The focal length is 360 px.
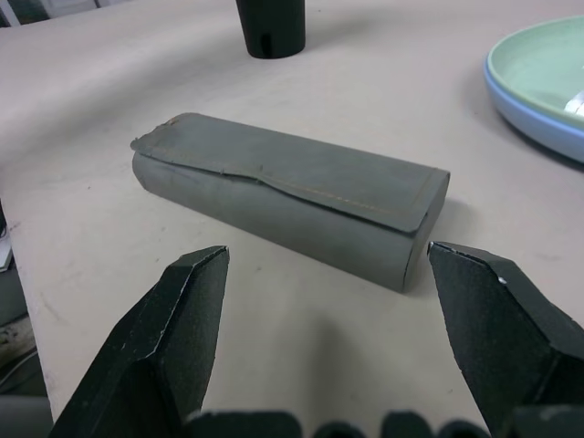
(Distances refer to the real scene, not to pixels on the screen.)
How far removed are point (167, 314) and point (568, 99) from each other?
265 millimetres

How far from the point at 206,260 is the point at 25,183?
211mm

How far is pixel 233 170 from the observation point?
0.159 m

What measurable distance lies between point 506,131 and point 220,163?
6.59 inches

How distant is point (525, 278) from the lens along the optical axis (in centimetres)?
7.2

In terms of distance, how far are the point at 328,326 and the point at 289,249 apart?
4.2 cm

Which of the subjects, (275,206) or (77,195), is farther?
(77,195)

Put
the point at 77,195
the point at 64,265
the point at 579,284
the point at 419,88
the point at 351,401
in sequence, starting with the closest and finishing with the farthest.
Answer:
the point at 351,401
the point at 579,284
the point at 64,265
the point at 77,195
the point at 419,88

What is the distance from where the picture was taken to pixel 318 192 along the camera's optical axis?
0.142 metres

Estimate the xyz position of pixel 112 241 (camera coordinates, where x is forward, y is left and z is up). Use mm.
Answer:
(179, 88, -11)

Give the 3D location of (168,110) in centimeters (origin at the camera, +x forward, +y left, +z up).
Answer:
(28.4, 9.4, 8.6)

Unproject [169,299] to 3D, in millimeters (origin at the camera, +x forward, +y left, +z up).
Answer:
(69, 23, -15)

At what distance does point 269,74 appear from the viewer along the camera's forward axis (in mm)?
314

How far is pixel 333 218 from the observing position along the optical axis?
13.5 cm

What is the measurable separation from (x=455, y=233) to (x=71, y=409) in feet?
0.498

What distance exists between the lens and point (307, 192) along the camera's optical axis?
142mm

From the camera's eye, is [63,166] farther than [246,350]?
Yes

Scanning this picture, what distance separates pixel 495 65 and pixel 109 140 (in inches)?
10.39

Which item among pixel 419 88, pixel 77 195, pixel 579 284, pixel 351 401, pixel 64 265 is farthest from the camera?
pixel 419 88

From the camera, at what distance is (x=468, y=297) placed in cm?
8.2

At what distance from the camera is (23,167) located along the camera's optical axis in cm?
24.6

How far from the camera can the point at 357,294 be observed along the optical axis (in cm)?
14.0
